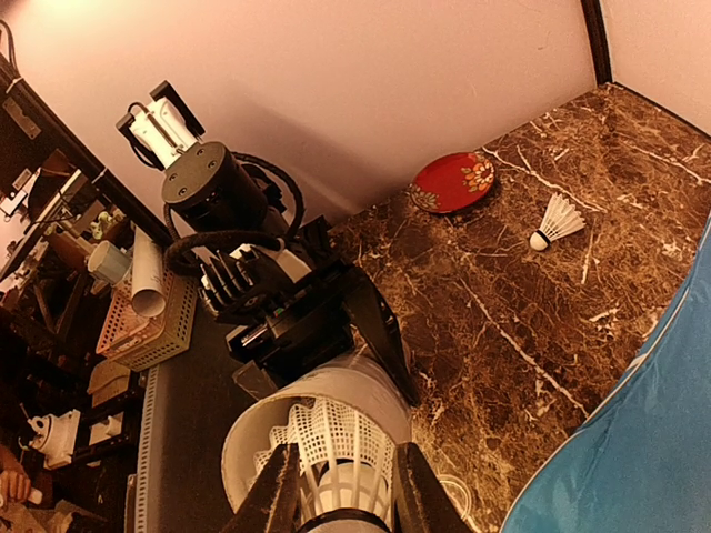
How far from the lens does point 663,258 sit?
37.6 centimetres

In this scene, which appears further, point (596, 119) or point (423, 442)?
point (596, 119)

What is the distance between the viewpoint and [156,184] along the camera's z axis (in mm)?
660

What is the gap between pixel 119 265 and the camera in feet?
2.477

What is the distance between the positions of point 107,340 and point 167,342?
17.1 cm

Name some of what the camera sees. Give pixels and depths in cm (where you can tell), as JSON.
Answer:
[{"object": "red oval dish", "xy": [453, 181], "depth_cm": 65.2}, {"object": "shuttlecock", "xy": [333, 455]}]

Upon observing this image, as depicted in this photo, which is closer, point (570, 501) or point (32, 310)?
point (570, 501)

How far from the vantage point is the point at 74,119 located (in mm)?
533

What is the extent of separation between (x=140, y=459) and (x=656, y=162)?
1.066 metres

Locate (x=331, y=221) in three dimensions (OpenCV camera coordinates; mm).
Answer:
(-28, -96, 796)

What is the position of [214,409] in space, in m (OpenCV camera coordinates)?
(-0.225, 0.245, 0.601)

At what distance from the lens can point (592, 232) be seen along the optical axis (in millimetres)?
458

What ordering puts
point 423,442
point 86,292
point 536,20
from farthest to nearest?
point 86,292 > point 536,20 > point 423,442

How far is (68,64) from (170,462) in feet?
2.360

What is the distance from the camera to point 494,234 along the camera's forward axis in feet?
1.797

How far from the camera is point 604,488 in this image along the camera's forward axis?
0.879 feet

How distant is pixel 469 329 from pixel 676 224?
0.339 metres

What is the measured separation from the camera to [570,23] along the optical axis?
1.905ft
